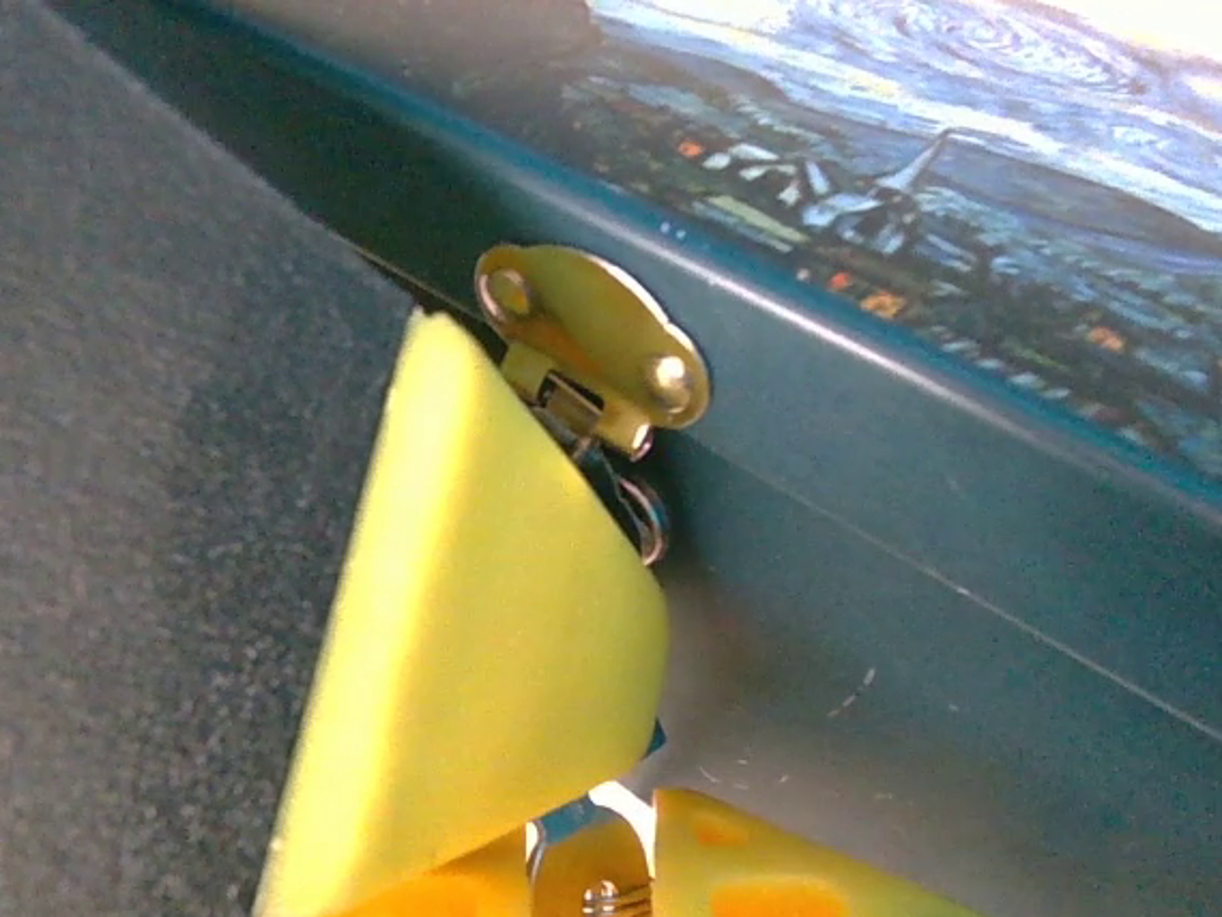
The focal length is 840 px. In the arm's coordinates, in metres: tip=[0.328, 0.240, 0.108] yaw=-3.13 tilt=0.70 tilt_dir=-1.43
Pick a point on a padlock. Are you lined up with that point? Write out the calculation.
Padlock: pixel (591, 890)
Going straight down, the gripper lands at: (593, 836)
Error right in the image: about 0.000 m
Error up in the image: about -0.005 m
Image right, in the arm's axes = (cos(yaw), sin(yaw)) = (cos(-3.13), sin(-3.13)) = (-1.000, -0.012)
Image up, in the arm's axes = (-sin(yaw), cos(yaw)) = (0.012, -1.000)
Move = error right * image right + error up * image up = 0.000 * (-1.000, -0.012) + (-0.005) * (0.012, -1.000) = (0.000, 0.005) m
New position = tip + move = (0.328, 0.240) + (0.000, 0.005) = (0.328, 0.245) m
Distance to move = sqrt(0.000^2 + 0.005^2) = 0.005 m
Lined up (within 0.02 m)? 0.005 < 0.02, so yes
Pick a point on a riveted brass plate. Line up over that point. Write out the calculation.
Riveted brass plate: pixel (593, 340)
Going straight down, the gripper lands at: (593, 836)
Error right in the image: about 0.004 m
Error up in the image: about 0.044 m
Image right, in the arm's axes = (cos(yaw), sin(yaw)) = (cos(-3.13), sin(-3.13)) = (-1.000, -0.012)
Image up, in the arm's axes = (-sin(yaw), cos(yaw)) = (0.012, -1.000)
Move = error right * image right + error up * image up = 0.004 * (-1.000, -0.012) + 0.044 * (0.012, -1.000) = (-0.003, -0.044) m
New position = tip + move = (0.328, 0.240) + (-0.003, -0.044) = (0.325, 0.196) m
Distance to move = sqrt((-0.003)^2 + (-0.044)^2) = 0.044 m
Lined up before the move (within 0.02 m)? 0.044 >= 0.02, so no
